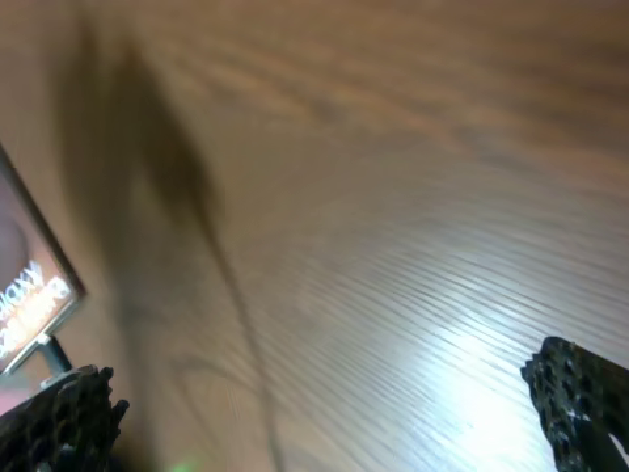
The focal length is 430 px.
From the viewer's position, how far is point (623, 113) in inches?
5.82

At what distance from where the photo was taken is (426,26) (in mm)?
186

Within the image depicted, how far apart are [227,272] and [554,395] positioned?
228 mm

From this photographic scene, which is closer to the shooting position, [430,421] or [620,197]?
[620,197]

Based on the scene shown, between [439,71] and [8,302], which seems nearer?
[439,71]

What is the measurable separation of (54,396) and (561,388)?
9.7cm

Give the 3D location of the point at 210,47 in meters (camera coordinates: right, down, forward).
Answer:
(-0.067, -0.121, 0.271)

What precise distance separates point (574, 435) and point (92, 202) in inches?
16.35

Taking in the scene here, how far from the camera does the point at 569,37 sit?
0.15 metres

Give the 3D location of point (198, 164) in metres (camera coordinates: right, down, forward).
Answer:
(-0.081, -0.050, 0.293)

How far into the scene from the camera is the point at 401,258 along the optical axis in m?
0.21

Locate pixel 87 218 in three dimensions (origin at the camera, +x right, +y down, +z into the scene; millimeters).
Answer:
(-221, -17, 407)

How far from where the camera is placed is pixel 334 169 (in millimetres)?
224

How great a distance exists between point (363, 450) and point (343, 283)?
93 millimetres

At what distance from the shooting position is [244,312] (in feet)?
0.92

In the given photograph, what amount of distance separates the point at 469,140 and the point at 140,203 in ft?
0.87

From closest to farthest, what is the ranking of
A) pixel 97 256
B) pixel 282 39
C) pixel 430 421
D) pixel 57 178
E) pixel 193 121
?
1. pixel 430 421
2. pixel 282 39
3. pixel 193 121
4. pixel 97 256
5. pixel 57 178

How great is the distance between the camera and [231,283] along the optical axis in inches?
11.27

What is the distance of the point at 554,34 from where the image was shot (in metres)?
0.16

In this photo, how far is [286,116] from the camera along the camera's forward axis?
0.787 ft

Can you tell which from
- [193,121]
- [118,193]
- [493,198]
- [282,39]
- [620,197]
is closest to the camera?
[620,197]

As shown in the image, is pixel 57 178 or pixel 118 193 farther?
pixel 57 178

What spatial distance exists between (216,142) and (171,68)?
0.07 metres
